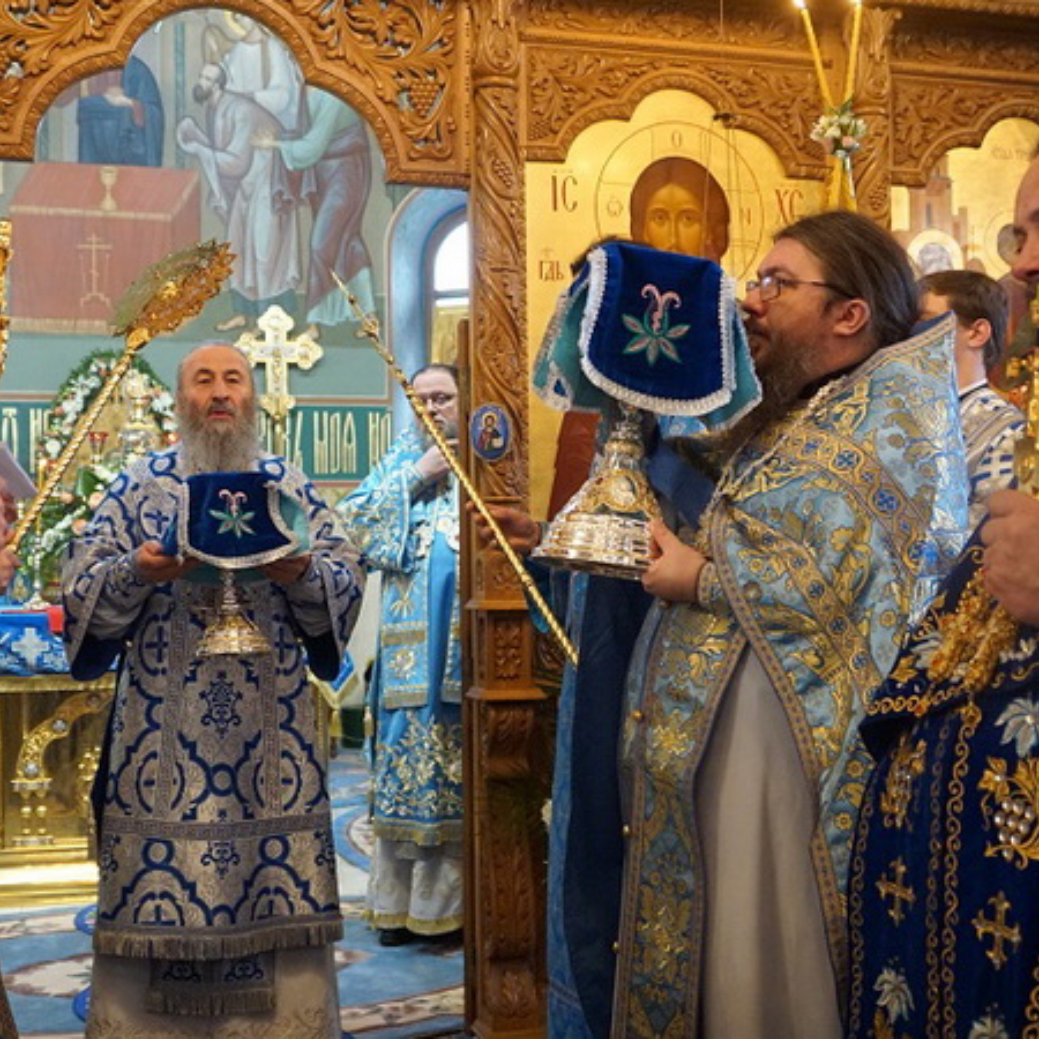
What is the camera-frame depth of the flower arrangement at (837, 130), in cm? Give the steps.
Edge pixels: (850, 101), (814, 143)
True size parallel to the image plane ≈ 16.6 cm
Size in pixels = √((850 − 814)² + (143 − 101)²) = 55 px
Focal length ≈ 1470 px
Distance from the camera = focal length × true size / size in pixels = 1470 × 16.6 / 55 = 443.7 cm
